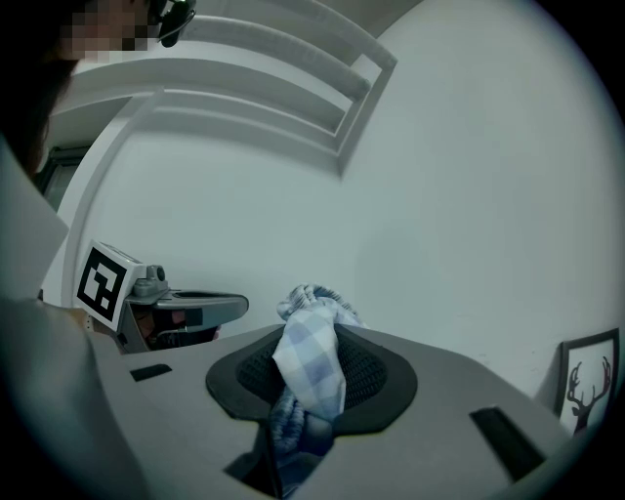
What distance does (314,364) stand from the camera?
7.8 centimetres

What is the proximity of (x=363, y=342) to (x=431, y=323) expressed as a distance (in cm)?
34.9

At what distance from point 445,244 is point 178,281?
0.655 m

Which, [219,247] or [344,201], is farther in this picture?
[344,201]

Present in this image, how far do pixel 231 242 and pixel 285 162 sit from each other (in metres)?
0.385

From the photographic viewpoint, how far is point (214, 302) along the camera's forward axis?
145 mm

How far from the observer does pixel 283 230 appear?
0.472 m

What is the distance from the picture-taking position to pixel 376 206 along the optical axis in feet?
1.562

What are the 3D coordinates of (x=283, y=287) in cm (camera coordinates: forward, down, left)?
(43.0, 11.1, 9.0)

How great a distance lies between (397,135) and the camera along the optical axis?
0.392m

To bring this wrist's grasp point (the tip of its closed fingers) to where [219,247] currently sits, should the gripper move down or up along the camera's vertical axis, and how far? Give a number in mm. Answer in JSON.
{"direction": "up", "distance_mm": 61}

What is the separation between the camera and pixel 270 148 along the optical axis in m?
0.516

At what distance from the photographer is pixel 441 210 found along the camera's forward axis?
0.943 ft

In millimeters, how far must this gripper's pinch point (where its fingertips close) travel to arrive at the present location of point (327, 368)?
39

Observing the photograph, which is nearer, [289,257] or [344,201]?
[289,257]

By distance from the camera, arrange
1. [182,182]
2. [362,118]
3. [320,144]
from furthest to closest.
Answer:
1. [320,144]
2. [362,118]
3. [182,182]

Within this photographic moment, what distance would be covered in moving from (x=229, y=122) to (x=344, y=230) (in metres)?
0.672

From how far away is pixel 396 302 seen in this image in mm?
374

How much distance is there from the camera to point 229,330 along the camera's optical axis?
12.95 inches

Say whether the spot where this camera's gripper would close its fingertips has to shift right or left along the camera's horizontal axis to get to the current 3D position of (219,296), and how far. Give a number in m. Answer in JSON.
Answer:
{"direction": "left", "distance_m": 0.109}

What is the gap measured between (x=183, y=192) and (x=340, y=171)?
2.168 ft

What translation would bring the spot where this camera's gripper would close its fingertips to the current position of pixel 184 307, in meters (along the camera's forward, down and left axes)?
(0.014, 0.007, 0.130)

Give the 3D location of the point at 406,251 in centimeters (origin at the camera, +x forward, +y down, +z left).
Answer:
(36.8, 0.2, -25.6)

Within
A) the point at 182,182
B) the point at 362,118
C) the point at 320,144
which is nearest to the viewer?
the point at 182,182

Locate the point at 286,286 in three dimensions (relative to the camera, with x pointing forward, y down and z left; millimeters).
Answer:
(435, 109, 82)
